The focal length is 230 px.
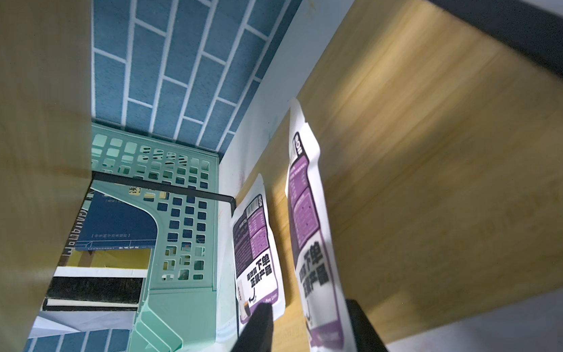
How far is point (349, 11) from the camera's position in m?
0.18

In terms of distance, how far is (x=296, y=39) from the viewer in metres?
0.28

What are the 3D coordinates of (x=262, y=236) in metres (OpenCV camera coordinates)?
(-0.017, 0.053, 0.216)

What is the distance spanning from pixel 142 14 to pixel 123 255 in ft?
1.10

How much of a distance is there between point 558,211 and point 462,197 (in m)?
0.03

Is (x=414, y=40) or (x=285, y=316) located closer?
(x=414, y=40)

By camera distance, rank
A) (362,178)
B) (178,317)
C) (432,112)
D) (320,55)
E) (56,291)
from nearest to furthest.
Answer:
(432,112), (362,178), (320,55), (178,317), (56,291)

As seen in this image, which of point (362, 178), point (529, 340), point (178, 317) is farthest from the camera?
point (178, 317)

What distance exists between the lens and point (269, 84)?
1.062 ft

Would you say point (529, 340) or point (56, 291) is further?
point (56, 291)

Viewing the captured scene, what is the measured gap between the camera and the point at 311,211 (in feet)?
0.39

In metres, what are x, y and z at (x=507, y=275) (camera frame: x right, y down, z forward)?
(0.078, 0.032, 0.071)

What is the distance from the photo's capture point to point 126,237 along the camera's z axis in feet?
1.29

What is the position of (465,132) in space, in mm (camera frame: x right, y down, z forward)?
(79, -17, 91)

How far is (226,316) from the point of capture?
0.30 m

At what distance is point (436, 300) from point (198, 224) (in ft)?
1.22

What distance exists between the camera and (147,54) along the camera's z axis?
1.128ft

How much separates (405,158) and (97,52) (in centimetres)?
41.3

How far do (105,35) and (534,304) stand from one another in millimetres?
455

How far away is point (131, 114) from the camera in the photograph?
417 millimetres

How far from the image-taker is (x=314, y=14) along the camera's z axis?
247mm

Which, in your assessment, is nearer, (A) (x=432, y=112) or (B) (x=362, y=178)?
(A) (x=432, y=112)

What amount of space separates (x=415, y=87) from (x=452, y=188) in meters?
0.05
